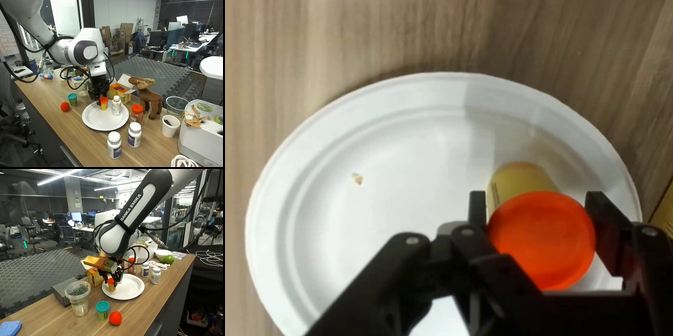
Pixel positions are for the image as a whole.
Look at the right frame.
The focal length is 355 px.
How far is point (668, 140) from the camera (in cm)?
19.6
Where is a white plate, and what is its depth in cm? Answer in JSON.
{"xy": [384, 196], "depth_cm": 20.2}
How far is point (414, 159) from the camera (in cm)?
19.3
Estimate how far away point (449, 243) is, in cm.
12.5
